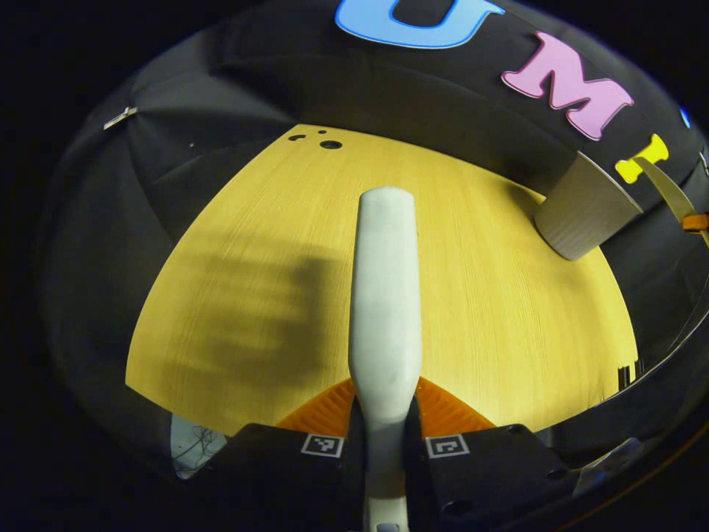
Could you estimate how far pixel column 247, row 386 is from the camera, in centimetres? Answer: 19.3 centimetres.
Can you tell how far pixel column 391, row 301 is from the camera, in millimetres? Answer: 113 millimetres.
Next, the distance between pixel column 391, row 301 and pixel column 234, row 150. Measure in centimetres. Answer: 72.1 centimetres.
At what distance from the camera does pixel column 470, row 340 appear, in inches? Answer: 10.6 inches.
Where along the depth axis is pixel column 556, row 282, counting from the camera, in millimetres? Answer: 366 millimetres.
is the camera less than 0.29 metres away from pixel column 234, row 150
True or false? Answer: False.
